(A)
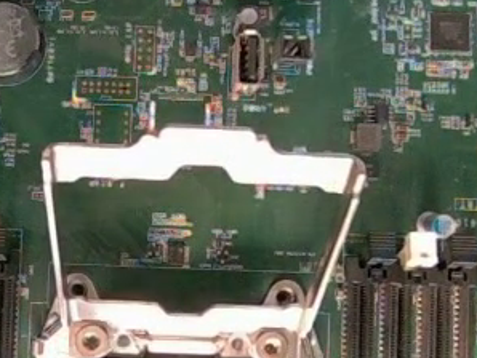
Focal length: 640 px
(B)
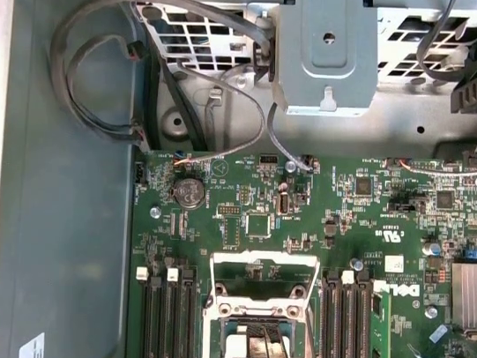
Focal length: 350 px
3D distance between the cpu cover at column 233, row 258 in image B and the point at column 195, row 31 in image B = 14.8 centimetres
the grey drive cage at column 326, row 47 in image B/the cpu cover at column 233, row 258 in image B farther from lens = the cpu cover
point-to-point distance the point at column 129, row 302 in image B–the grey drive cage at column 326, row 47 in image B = 20.4 centimetres
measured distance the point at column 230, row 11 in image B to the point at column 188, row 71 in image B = 6.1 centimetres
